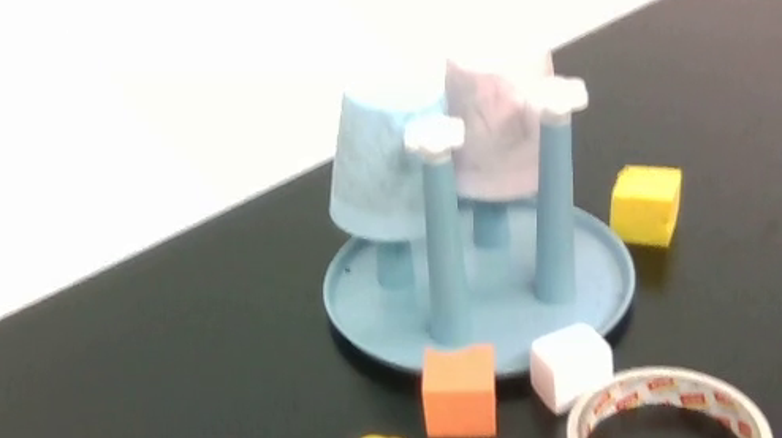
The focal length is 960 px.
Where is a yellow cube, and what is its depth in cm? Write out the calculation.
Pixel: (646, 192)
Edge pixels: (640, 244), (649, 166)
Span in pixels = sqrt((649 - 640)^2 + (244 - 166)^2) = 79 px
Physical span ≈ 5.6 cm
Distance from the camera = focal length * physical span / span in pixels = 960 * 5.6 / 79 = 68.1 cm
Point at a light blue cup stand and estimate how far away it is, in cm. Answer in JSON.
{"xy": [499, 275], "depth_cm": 66.5}
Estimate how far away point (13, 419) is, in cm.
62.0
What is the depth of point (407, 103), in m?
0.562
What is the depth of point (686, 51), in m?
0.913
